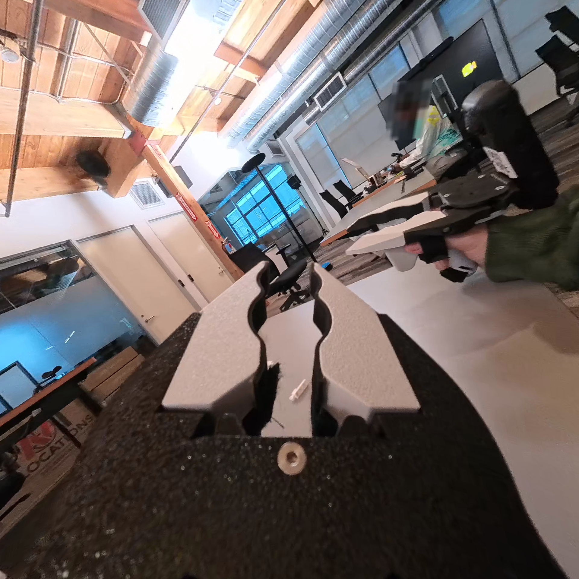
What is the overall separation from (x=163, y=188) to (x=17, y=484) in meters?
4.808

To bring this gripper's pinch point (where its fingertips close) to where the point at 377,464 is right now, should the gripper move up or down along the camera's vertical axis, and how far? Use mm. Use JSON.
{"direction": "down", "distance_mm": 50}

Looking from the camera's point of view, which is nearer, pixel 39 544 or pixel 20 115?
pixel 39 544

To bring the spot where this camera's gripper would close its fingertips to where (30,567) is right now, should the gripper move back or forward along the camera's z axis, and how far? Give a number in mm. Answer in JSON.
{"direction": "back", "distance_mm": 112}

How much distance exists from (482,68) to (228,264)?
5069 mm

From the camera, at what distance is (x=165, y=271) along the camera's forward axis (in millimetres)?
4376

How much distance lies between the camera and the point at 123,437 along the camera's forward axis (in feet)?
0.185

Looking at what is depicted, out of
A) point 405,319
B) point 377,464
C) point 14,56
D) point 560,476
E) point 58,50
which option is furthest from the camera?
point 58,50

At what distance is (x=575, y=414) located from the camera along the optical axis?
0.141m

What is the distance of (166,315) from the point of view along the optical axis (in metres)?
4.115

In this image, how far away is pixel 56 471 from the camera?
105.60 inches

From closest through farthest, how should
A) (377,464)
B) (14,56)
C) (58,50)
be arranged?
(377,464)
(14,56)
(58,50)

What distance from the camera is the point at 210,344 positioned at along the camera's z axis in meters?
0.080

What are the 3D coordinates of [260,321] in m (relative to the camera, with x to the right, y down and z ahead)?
(-0.013, 0.014, 0.107)

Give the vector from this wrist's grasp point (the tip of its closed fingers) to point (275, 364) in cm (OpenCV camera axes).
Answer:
(-2.5, 14.5, 26.8)

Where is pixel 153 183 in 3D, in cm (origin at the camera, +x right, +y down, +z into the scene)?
(-267.7, -208.5, 476.5)

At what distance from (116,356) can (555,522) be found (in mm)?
4253

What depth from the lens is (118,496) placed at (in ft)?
0.146

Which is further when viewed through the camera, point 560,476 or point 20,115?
point 20,115

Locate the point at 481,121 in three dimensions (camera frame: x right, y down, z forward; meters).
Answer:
(0.161, -0.141, 0.204)

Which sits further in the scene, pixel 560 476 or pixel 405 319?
pixel 405 319

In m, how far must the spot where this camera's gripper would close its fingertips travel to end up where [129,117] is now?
4.364

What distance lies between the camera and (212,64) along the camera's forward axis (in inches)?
126.08

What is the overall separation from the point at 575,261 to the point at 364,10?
5421 millimetres

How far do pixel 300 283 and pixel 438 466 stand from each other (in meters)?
4.065

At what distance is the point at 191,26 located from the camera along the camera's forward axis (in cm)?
192.8

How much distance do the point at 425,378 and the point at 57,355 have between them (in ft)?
13.687
